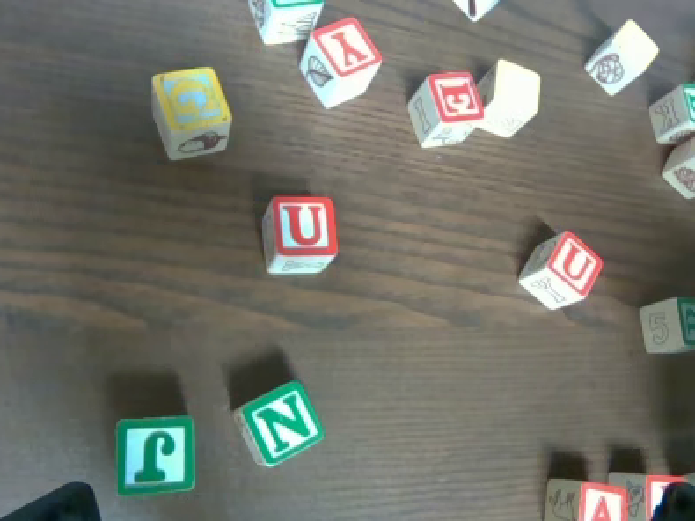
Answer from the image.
1. Suppose the image were accidentally flipped left-to-right. On which side of centre would the red-edged block at (604, 500) then be, right or left?
Left.
2. From the camera's viewpoint, would 'go left of the cube at (342, 58)' be a good hint for finding the red-edged block at (604, 500)?
No.
3. Discarding the one that sits lower in the picture, which of the red-edged block at (604, 500) or the green block at (280, 421) is kept?
The green block.
